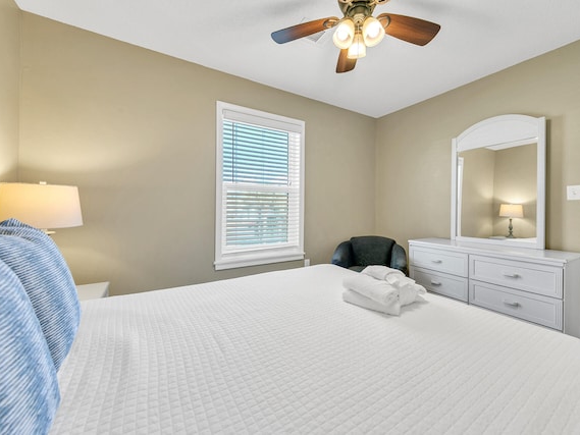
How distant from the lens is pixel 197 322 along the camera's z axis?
1146 millimetres

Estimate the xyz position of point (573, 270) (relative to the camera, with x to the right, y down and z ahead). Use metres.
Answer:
(2.02, 0.38, 1.76)

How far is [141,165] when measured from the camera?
221 cm

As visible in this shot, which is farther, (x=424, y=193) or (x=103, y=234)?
(x=424, y=193)

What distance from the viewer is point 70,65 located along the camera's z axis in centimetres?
199

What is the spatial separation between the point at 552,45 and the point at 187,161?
3.18 meters

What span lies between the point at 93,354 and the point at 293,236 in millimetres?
2261

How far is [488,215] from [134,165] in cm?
323

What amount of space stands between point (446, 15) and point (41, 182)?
2.89 metres

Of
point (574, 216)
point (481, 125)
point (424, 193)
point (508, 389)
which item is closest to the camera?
point (508, 389)

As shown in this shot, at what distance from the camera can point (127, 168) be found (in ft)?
7.08

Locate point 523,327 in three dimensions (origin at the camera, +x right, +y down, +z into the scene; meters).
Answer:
(0.97, 0.46, 1.03)

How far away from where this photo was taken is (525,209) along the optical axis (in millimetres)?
2182

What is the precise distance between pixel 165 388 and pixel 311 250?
246cm

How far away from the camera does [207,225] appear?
249 centimetres

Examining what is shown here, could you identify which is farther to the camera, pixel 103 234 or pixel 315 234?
pixel 315 234

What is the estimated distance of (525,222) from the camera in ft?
7.18

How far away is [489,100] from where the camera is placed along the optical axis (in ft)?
8.08

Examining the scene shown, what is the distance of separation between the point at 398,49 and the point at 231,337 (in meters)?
2.40

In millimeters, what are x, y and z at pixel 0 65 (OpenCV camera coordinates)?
(-1715, -903, 1619)

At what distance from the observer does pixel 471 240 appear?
2.58m

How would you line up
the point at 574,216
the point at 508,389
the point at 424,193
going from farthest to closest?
the point at 424,193 > the point at 574,216 > the point at 508,389

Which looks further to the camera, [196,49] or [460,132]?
[460,132]
